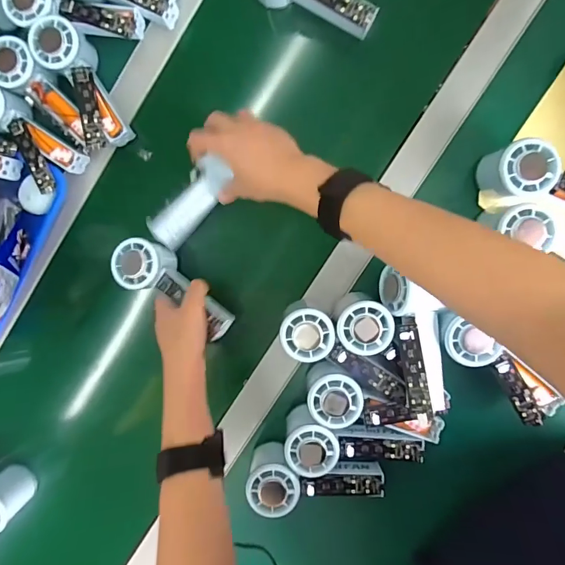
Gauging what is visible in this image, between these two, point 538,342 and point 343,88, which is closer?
point 538,342

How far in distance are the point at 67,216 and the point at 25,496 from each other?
364 mm

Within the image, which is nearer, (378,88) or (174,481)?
(174,481)

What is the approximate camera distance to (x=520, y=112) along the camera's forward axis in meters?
0.427

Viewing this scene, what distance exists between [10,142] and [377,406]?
540 mm

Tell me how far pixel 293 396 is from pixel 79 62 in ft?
1.547

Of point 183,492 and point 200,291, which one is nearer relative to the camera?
point 183,492

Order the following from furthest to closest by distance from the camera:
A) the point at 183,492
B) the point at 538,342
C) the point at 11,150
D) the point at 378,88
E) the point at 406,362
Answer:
the point at 378,88
the point at 11,150
the point at 406,362
the point at 183,492
the point at 538,342

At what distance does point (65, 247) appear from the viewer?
0.525m

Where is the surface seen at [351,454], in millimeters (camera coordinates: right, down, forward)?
(74, 185, 441)

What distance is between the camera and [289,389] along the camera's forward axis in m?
0.492

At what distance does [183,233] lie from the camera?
457 millimetres

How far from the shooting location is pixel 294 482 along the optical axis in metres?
0.442

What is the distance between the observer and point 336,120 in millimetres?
1072

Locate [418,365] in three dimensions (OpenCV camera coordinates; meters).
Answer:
(0.136, 0.082, 0.404)

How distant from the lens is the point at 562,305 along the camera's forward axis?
218 mm

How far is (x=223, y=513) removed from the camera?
350 millimetres

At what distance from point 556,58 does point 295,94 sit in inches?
29.26

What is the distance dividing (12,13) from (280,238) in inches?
16.60

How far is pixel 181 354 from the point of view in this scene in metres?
0.397

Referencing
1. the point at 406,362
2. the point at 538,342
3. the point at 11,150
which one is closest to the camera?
the point at 538,342

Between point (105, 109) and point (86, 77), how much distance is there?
38 millimetres

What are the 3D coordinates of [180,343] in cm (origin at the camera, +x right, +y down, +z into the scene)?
(-10.4, 6.1, 39.9)
